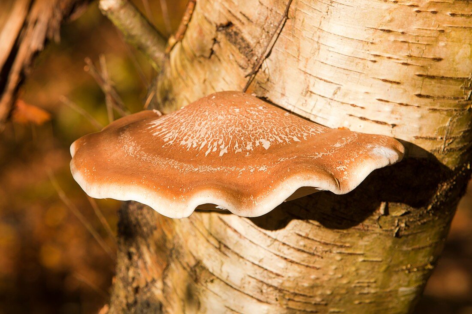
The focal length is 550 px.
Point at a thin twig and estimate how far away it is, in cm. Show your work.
Position in the image: (80, 215)
Endpoints: (47, 171), (113, 259)
Apparent size = √((113 − 47)² + (259 − 171)²) = 110 px
Physical size ≈ 6.3 cm
Distance = focal length × physical size ÷ apparent size = 550 × 6.3 ÷ 110 = 31.5 cm
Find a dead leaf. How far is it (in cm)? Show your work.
Position in the image: (29, 113)
Endpoints: (13, 110), (50, 118)
Apparent size = √((50 − 13)² + (118 − 110)²) = 38 px
Physical size ≈ 2.9 cm
Distance = focal length × physical size ÷ apparent size = 550 × 2.9 ÷ 38 = 42.0 cm
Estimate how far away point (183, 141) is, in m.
0.188
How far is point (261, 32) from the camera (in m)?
0.200
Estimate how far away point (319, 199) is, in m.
0.198
